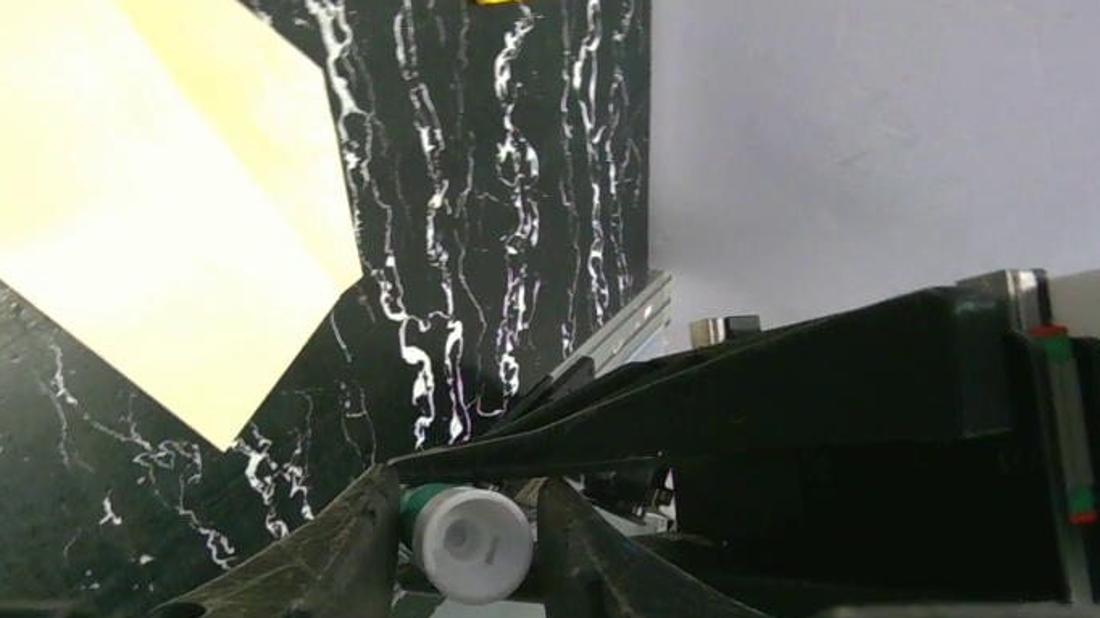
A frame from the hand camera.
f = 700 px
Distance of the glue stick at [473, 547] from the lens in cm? 12.1
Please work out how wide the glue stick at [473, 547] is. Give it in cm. 2.1
